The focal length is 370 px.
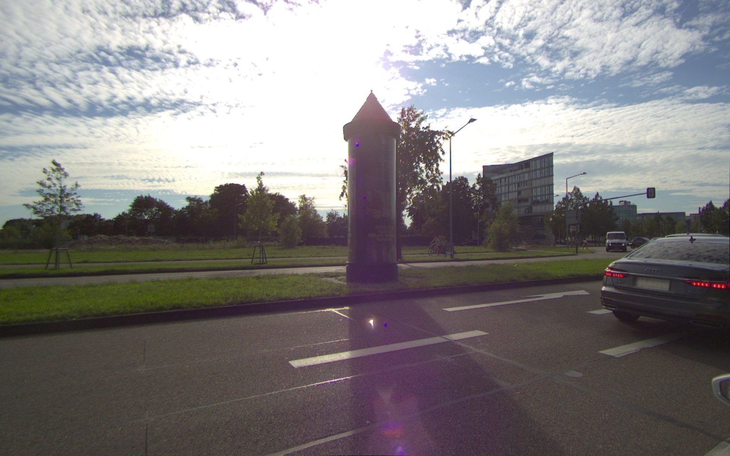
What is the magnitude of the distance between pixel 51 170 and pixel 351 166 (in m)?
15.8

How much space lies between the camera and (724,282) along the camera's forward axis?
192 inches

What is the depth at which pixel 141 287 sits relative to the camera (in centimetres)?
840

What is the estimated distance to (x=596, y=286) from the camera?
19.3 feet

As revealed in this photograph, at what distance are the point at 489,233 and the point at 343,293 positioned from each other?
39148mm

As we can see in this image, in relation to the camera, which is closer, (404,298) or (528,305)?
(528,305)

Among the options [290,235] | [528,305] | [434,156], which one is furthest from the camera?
[290,235]

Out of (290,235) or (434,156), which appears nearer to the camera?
(434,156)

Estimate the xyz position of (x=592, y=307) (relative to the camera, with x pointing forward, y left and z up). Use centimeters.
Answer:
(589, -354, -116)

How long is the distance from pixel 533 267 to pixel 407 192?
1403cm

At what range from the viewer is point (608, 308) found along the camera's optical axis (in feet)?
18.7

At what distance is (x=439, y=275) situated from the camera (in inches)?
430

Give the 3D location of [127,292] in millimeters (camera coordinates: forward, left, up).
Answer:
(7563, 4847, -1203)

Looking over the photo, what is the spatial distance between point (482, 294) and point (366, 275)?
10.1ft

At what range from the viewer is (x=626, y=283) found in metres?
5.59

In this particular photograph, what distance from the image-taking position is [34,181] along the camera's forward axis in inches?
669

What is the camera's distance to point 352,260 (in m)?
10.4

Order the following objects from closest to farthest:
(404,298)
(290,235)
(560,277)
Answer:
(404,298), (560,277), (290,235)

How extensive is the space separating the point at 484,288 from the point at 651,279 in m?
4.68

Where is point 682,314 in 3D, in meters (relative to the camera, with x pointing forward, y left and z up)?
(4.94, -4.14, -1.06)

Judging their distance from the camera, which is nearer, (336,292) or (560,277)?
(336,292)

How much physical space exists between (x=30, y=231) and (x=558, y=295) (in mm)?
95827

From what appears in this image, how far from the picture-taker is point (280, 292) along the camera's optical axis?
7.70 metres
